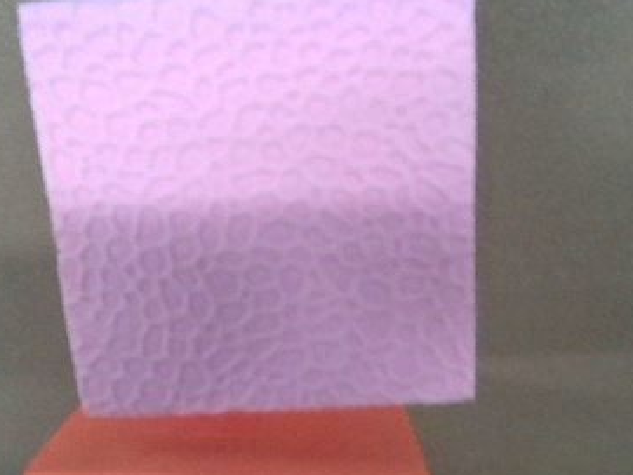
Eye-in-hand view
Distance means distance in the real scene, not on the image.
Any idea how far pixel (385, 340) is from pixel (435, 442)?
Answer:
~79 millimetres
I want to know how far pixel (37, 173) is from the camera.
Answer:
~154 millimetres
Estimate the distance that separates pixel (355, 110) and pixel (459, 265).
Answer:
~26 millimetres
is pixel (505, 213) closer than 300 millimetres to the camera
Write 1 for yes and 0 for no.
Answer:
1
